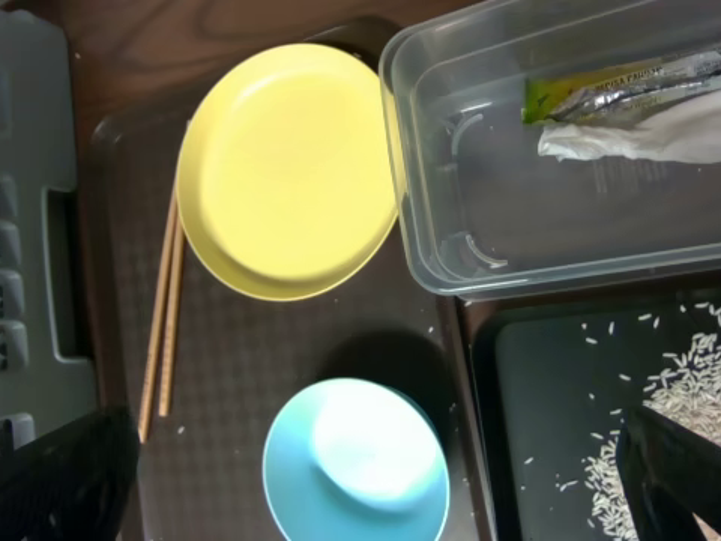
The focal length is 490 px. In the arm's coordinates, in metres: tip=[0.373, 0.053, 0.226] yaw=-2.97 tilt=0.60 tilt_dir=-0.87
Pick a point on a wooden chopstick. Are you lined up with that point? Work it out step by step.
Wooden chopstick: at (173, 226)
Going straight down, the gripper lands at: (491, 351)
Offset right in the picture ≈ -0.252 m
Offset up in the picture ≈ 0.094 m
Picture right, in the arm's axes = (cos(yaw), sin(yaw)) = (cos(-2.97), sin(-2.97)) = (-0.985, -0.171)
Picture up, in the arm's axes = (-sin(yaw), cos(yaw)) = (0.171, -0.985)
Move = offset right * picture right + offset up * picture up = -0.252 * (-0.985, -0.171) + 0.094 * (0.171, -0.985) = (0.264, -0.049) m
Target = tip + move = (0.373, 0.053) + (0.264, -0.049) = (0.637, 0.004) m
Distance to move = sqrt(0.264^2 + (-0.049)^2) = 0.269 m
Lined up (within 0.02 m)? 0.269 >= 0.02, so no
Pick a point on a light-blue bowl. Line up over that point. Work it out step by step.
Light-blue bowl: at (353, 459)
Going straight down, the gripper lands at: (491, 351)
Offset right in the picture ≈ -0.093 m
Offset up in the picture ≈ -0.076 m
Picture right, in the arm's axes = (cos(yaw), sin(yaw)) = (cos(-2.97), sin(-2.97)) = (-0.985, -0.171)
Picture up, in the arm's axes = (-sin(yaw), cos(yaw)) = (0.171, -0.985)
Move = offset right * picture right + offset up * picture up = -0.093 * (-0.985, -0.171) + (-0.076) * (0.171, -0.985) = (0.079, 0.091) m
Target = tip + move = (0.373, 0.053) + (0.079, 0.091) = (0.452, 0.144) m
Distance to move = sqrt(0.079^2 + 0.091^2) = 0.121 m
Already lined up (within 0.02 m)? 0.121 >= 0.02, so no
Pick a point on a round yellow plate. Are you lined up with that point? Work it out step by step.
Round yellow plate: at (283, 175)
Going straight down, the gripper lands at: (491, 351)
Offset right in the picture ≈ -0.150 m
Offset up in the picture ≈ 0.128 m
Picture right, in the arm's axes = (cos(yaw), sin(yaw)) = (cos(-2.97), sin(-2.97)) = (-0.985, -0.171)
Picture up, in the arm's axes = (-sin(yaw), cos(yaw)) = (0.171, -0.985)
Move = offset right * picture right + offset up * picture up = -0.150 * (-0.985, -0.171) + 0.128 * (0.171, -0.985) = (0.170, -0.100) m
Target = tip + move = (0.373, 0.053) + (0.170, -0.100) = (0.543, -0.047) m
Distance to move = sqrt(0.170^2 + (-0.100)^2) = 0.197 m
Lined up (within 0.02 m)? 0.197 >= 0.02, so no
